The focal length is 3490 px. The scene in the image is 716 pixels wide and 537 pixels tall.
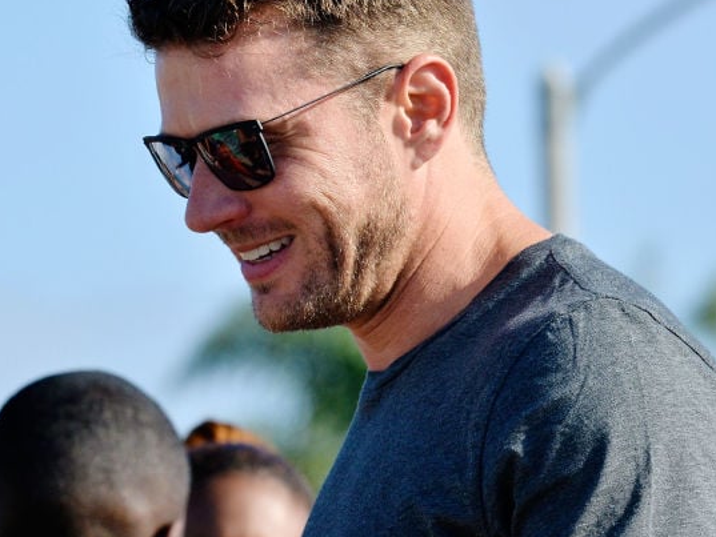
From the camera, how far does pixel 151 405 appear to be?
8.47m

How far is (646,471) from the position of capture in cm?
513

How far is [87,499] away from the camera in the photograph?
7819 mm

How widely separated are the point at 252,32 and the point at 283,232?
0.43 meters

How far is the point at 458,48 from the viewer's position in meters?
7.39

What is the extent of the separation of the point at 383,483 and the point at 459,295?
69cm

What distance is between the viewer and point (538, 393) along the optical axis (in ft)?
17.6

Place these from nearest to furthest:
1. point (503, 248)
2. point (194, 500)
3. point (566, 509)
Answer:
point (566, 509) < point (503, 248) < point (194, 500)

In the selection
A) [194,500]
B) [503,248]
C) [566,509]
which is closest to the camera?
[566,509]

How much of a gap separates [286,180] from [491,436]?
1.57 m

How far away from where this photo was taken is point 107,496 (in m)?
7.86

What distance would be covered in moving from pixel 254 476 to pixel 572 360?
499 centimetres

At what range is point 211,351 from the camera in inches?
1549

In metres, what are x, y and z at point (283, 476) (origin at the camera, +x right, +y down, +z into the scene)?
(-0.22, 0.62, 10.45)

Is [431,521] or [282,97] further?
[282,97]

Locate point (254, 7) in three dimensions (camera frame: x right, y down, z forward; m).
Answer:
(-0.21, -0.53, 7.07)

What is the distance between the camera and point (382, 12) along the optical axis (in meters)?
7.16

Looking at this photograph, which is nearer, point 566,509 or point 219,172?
point 566,509

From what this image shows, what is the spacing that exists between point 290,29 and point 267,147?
0.90 feet

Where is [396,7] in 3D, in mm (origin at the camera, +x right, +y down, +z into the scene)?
(80, -541, 7231)

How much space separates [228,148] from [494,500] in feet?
6.13

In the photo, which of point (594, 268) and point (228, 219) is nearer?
point (594, 268)

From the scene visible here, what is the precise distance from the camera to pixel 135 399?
8434 mm
